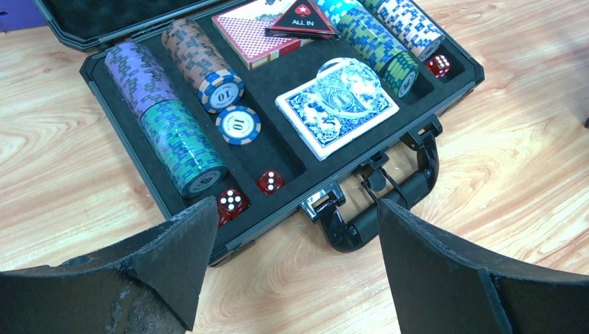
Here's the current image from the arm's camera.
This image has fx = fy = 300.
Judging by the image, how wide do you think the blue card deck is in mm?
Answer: 63mm
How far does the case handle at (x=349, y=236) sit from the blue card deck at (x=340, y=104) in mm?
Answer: 111mm
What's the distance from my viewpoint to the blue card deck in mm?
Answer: 253mm
